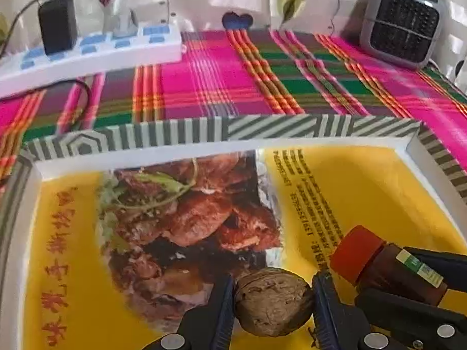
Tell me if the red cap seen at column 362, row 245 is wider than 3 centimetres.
no
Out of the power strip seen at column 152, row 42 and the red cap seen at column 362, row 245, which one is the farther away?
the power strip
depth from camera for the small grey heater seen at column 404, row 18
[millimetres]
373 millimetres
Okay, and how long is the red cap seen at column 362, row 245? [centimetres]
2.6 centimetres
